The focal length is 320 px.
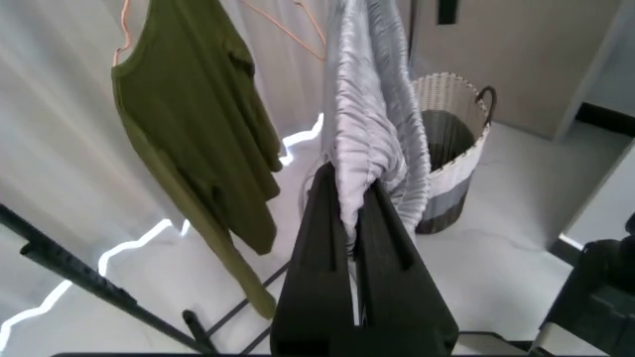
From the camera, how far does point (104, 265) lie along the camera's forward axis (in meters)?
1.296

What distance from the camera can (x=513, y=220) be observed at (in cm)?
121.5

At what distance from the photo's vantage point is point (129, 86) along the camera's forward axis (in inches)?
15.65

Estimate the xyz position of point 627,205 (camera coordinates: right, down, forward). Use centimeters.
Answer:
(80.0, 6.7, 81.2)

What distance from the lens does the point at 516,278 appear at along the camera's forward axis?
1075 mm

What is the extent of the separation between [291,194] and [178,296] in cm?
60.8

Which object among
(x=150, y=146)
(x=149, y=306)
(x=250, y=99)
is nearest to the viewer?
(x=150, y=146)

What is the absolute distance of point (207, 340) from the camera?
108.0 cm

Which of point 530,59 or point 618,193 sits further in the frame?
point 530,59

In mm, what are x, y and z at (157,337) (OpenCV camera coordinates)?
(-551, 557, 1122)

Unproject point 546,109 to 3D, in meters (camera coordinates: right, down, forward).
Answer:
(1.021, -0.309, 1.400)

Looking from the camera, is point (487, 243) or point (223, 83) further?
point (487, 243)

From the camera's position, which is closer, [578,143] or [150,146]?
[150,146]

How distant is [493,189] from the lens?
52.20 inches

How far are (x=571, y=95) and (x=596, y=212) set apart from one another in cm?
65.9

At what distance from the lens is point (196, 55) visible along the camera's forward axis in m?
0.560

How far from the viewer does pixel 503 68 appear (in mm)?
1445

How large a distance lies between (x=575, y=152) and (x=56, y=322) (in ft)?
7.299

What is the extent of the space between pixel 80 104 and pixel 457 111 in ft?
4.161

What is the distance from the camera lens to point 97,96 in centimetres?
100.2

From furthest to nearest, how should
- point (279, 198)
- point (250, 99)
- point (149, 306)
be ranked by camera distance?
1. point (279, 198)
2. point (149, 306)
3. point (250, 99)

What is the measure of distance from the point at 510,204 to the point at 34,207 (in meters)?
1.700

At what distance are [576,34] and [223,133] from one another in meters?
1.367
